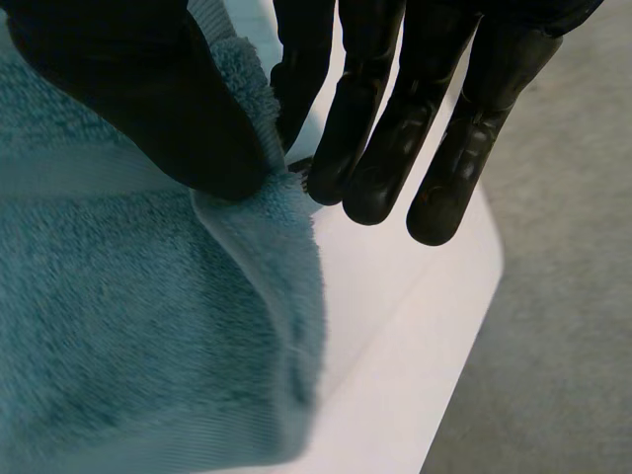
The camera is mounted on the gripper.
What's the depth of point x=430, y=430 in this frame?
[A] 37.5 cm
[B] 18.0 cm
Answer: [A] 37.5 cm
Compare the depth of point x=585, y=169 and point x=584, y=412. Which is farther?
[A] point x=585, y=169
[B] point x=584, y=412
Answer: [B] point x=584, y=412
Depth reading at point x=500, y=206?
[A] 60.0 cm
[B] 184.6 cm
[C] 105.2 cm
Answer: [A] 60.0 cm
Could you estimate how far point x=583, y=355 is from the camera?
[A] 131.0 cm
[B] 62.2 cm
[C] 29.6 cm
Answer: [B] 62.2 cm
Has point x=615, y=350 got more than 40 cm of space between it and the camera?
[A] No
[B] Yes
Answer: [B] Yes
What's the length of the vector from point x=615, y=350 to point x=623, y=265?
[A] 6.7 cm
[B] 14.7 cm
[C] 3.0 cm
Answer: [B] 14.7 cm
